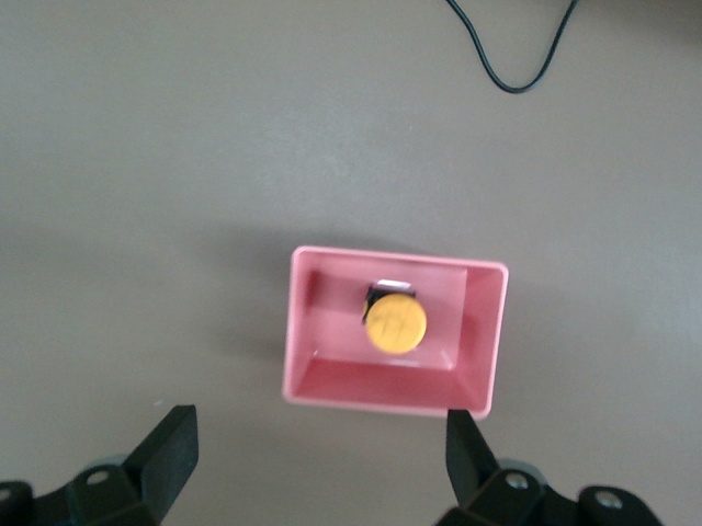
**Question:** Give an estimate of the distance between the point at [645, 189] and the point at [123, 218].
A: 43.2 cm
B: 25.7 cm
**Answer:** A

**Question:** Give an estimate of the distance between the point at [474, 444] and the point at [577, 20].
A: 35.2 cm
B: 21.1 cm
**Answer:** A

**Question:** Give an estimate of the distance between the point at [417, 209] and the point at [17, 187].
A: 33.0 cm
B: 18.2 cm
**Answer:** A

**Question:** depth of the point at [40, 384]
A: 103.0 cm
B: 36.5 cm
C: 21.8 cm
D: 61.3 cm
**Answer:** B

